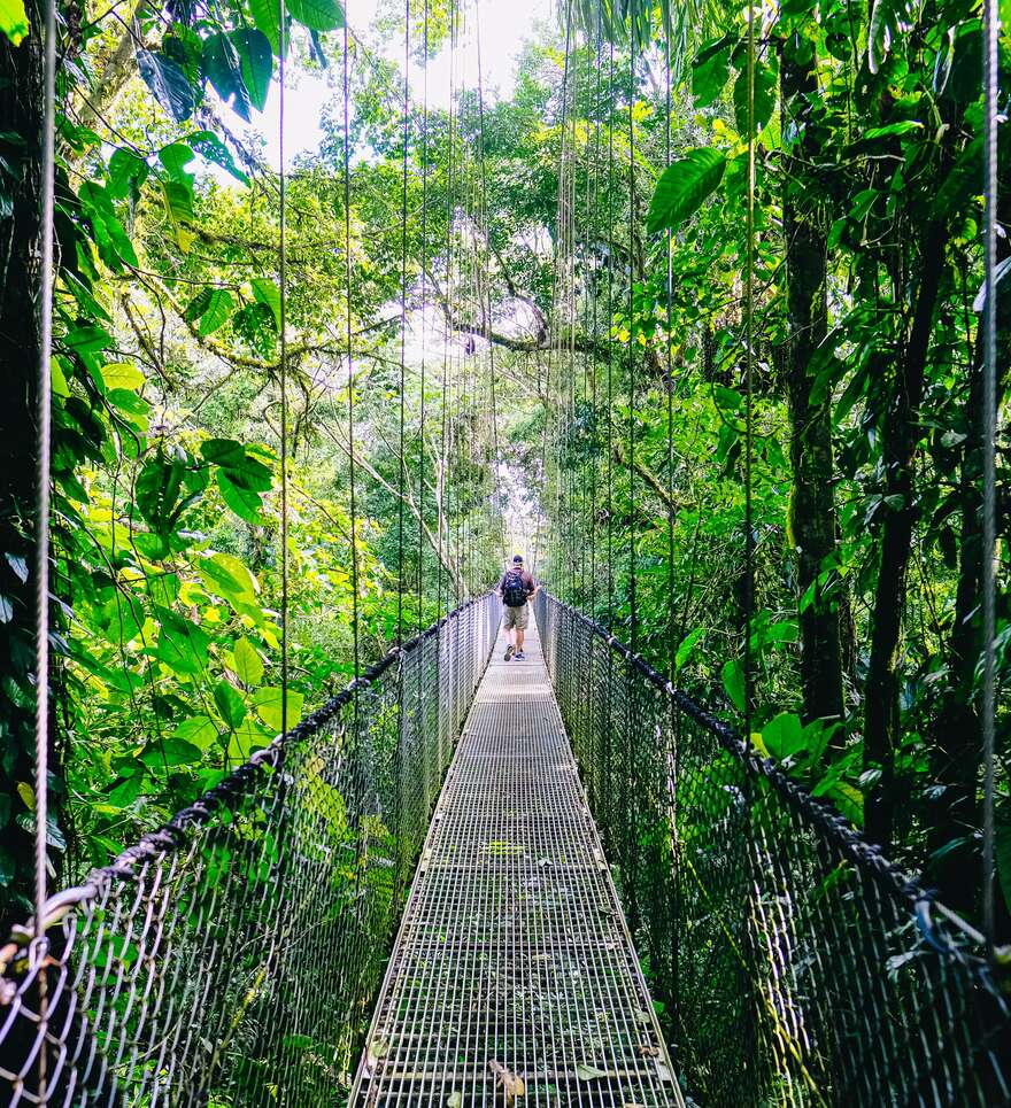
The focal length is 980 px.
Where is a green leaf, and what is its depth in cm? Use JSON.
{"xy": [226, 74], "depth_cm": 288.4}
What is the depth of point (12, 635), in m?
2.530
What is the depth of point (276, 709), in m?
2.927
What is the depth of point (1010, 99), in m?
2.536
